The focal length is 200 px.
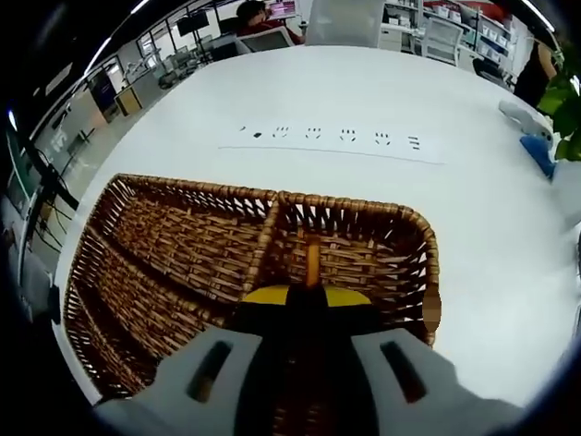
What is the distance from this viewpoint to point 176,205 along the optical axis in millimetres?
190

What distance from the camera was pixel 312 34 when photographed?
30.23 inches

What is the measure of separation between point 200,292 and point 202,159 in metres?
0.179

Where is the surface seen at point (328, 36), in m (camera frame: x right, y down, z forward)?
(0.198, -1.015, 0.729)

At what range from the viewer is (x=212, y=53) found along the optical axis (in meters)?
2.746

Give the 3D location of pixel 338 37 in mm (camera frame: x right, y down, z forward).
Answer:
(249, -982, 703)

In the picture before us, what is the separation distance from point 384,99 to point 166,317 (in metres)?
0.411

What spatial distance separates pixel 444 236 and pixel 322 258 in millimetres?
115

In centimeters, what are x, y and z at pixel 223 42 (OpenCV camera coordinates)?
(-142.2, -344.5, 256.6)

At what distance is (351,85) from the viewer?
11.53 inches

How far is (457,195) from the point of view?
15.1 cm

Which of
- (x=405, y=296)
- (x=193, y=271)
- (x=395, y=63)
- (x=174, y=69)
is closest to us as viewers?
(x=405, y=296)

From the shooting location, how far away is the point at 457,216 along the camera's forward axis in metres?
0.140

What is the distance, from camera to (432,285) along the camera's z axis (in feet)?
0.248

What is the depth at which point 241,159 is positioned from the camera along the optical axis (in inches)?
8.87

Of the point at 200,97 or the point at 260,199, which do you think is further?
the point at 200,97

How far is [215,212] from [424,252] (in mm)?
172

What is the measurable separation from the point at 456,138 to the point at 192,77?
0.894m

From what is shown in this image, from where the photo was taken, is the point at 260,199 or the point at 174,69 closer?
the point at 260,199

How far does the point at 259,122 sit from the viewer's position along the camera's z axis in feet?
0.863

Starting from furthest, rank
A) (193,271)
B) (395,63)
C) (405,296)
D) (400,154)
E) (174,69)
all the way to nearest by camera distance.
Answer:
(174,69)
(395,63)
(400,154)
(193,271)
(405,296)

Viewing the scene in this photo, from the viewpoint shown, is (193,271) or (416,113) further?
(416,113)

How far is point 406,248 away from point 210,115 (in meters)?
0.374
